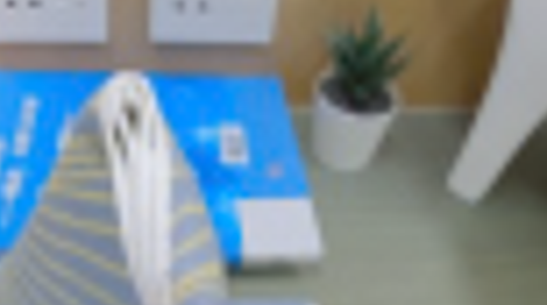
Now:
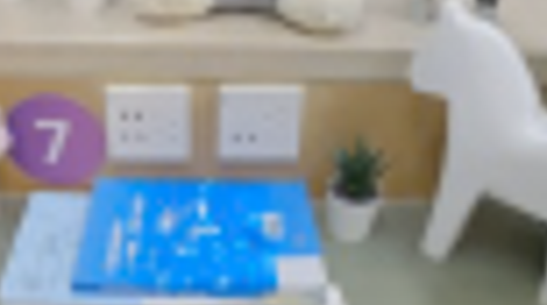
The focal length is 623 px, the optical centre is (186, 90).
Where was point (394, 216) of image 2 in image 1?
[409, 134]
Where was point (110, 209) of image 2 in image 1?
out of view
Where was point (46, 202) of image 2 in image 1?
out of view
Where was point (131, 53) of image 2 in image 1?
out of view
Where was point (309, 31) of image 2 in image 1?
out of view
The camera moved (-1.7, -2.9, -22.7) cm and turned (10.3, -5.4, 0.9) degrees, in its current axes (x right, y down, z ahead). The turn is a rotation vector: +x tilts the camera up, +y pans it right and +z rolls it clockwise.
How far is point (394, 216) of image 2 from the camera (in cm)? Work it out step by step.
In image 1: (409, 134)
Lens distortion: too large to triangulate
Depth ≈ 67.7 cm
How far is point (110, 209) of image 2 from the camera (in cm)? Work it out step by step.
In image 1: out of view, so can't triangulate
Depth ≈ 65.2 cm
